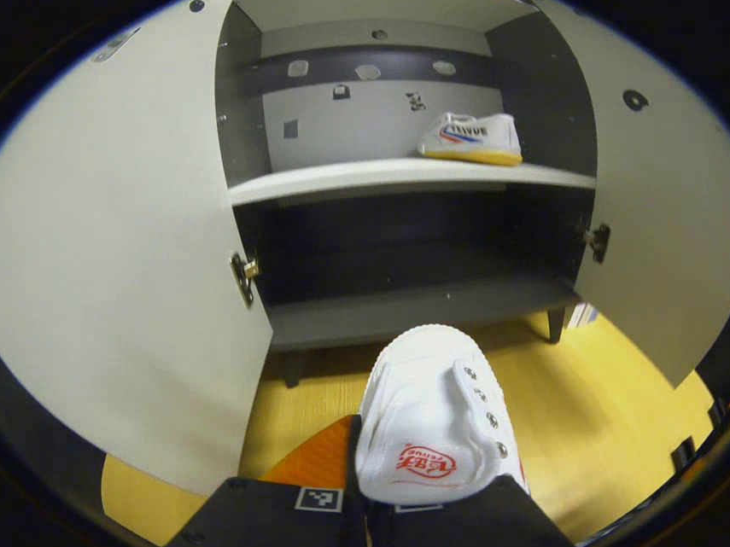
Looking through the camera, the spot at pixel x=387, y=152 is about 0.49 m away.
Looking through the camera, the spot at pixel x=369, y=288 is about 0.39 m away.
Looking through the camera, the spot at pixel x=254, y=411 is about 0.33 m away.
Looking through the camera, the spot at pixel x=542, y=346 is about 0.38 m away.
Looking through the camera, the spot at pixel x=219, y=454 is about 0.14 m away.
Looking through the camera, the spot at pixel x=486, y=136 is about 0.26 m away.
